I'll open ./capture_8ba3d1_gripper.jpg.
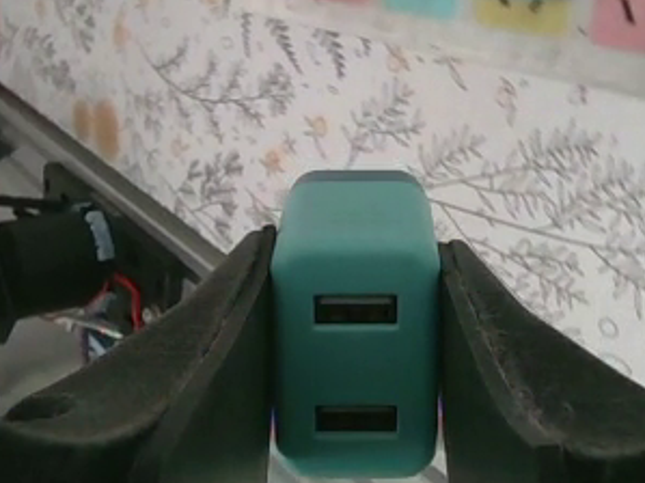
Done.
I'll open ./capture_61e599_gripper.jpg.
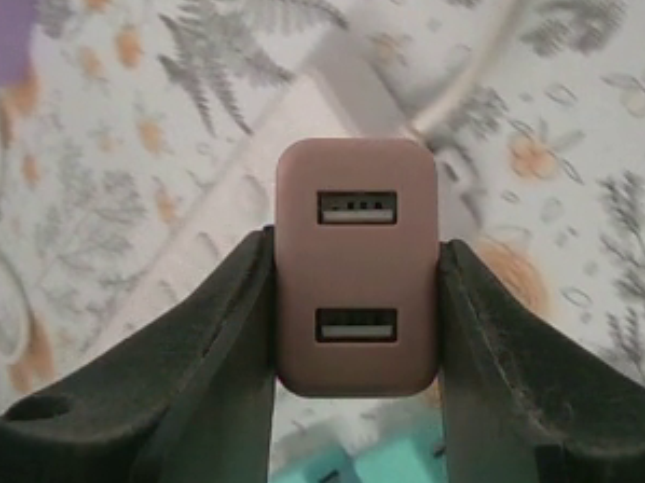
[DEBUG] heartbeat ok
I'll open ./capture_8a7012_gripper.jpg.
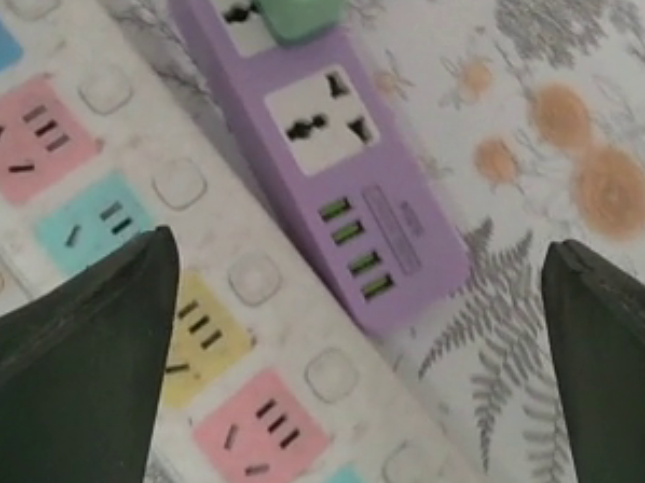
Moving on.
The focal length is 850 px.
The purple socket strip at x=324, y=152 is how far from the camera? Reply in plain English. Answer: The estimated depth of the purple socket strip at x=324, y=152 from the camera is 30.8 centimetres.
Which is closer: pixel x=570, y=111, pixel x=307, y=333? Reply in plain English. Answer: Between pixel x=570, y=111 and pixel x=307, y=333, the one more in the foreground is pixel x=307, y=333.
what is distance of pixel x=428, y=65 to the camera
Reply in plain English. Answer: Looking through the camera, pixel x=428, y=65 is about 35.8 centimetres away.
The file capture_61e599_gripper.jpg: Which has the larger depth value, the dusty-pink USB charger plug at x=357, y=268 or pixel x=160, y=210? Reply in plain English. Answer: Of the pair the dusty-pink USB charger plug at x=357, y=268 and pixel x=160, y=210, the one farther out is pixel x=160, y=210.
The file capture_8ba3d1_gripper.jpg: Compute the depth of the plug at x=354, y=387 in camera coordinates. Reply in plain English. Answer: From the lens, the plug at x=354, y=387 is about 13.1 centimetres away.
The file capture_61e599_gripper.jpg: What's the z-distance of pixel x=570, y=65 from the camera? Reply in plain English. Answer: Pixel x=570, y=65 has a depth from the camera of 24.3 centimetres.
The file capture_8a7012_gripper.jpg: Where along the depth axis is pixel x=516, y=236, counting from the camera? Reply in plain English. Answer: The depth at pixel x=516, y=236 is 35.4 centimetres.
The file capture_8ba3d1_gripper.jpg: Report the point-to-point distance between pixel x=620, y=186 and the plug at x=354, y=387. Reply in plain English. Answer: The plug at x=354, y=387 lies at a distance from pixel x=620, y=186 of about 15.2 centimetres.
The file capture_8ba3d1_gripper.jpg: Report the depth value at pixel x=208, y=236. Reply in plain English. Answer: The estimated depth of pixel x=208, y=236 from the camera is 46.3 centimetres.
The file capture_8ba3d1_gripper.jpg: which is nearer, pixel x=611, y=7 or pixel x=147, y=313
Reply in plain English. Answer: Between pixel x=611, y=7 and pixel x=147, y=313, the one that comes first in depth is pixel x=611, y=7.
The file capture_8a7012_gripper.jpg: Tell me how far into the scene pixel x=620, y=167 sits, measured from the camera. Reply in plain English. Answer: From the lens, pixel x=620, y=167 is about 37.2 centimetres away.
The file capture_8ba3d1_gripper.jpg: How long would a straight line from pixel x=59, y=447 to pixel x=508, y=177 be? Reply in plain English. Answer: Going straight from pixel x=59, y=447 to pixel x=508, y=177 covers 25.3 centimetres.
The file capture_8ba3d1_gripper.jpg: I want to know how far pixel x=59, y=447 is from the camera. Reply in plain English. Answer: The camera is separated from pixel x=59, y=447 by 4.7 centimetres.
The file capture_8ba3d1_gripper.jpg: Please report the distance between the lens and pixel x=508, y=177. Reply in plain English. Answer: Seen from the camera, pixel x=508, y=177 lies at a depth of 28.6 centimetres.
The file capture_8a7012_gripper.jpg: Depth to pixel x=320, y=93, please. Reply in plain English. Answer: The z-distance from the camera to pixel x=320, y=93 is 31.1 centimetres.
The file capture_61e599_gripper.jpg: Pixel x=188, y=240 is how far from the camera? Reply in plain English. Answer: The photo places pixel x=188, y=240 at a depth of 35.1 centimetres.
